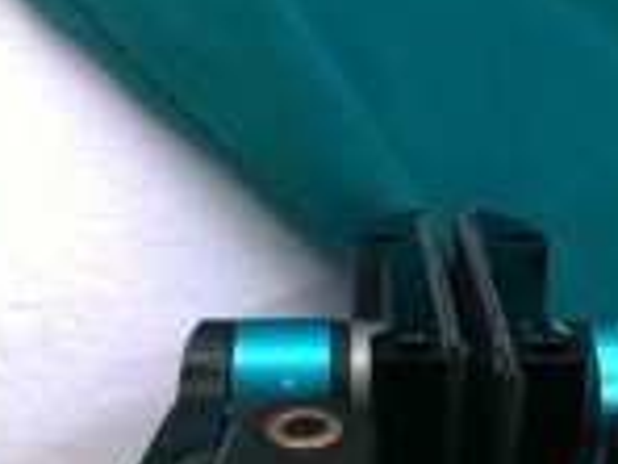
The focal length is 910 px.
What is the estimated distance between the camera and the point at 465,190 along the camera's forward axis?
11.9 cm

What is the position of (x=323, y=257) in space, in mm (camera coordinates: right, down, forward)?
(2, 3, 113)

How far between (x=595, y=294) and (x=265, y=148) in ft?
0.148

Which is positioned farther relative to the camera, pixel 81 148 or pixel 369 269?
pixel 81 148

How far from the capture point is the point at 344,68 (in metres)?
0.131

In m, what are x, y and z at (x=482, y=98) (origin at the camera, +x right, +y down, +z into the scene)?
(0.025, -0.019, 0.130)

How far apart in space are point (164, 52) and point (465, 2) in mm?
49

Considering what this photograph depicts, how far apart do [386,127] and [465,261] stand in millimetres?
36

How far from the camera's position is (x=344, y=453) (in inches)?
2.73

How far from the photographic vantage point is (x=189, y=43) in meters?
0.125

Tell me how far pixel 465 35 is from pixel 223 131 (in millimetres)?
43

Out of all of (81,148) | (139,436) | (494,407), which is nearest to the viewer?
(494,407)

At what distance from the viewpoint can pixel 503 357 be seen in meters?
0.078

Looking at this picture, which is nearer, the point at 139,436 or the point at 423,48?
the point at 139,436

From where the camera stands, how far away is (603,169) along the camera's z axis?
0.403 ft

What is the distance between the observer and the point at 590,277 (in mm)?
111

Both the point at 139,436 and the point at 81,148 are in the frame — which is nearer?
the point at 139,436

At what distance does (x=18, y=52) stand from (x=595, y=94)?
86mm

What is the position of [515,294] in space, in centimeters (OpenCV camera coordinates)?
(2.0, 0.6, 8.5)

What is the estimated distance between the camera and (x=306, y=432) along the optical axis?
73 millimetres

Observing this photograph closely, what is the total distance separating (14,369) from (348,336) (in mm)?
49

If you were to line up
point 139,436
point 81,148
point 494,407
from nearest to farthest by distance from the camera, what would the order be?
point 494,407
point 139,436
point 81,148

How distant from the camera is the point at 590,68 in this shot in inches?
5.35
